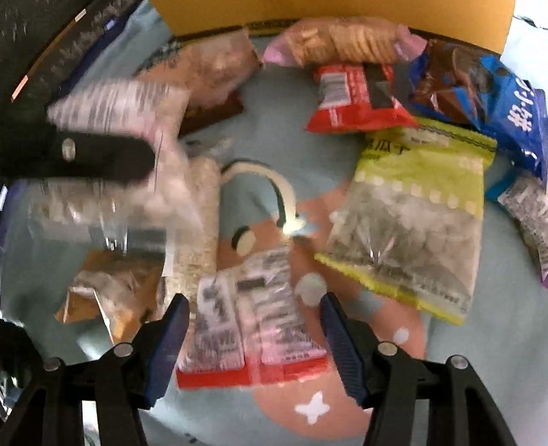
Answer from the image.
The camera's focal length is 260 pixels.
est. distance the tan bag at <110, 289> to the spot at <453, 148> ... 8.2 inches
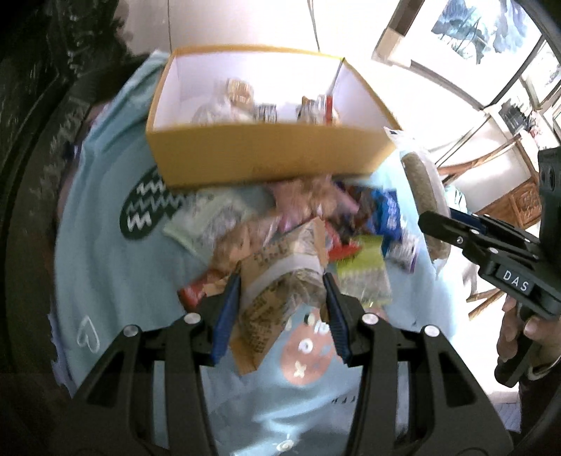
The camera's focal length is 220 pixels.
est. distance the red-brown bar at <196, 291> to the pale packet at <207, 218> ... 3.5 inches
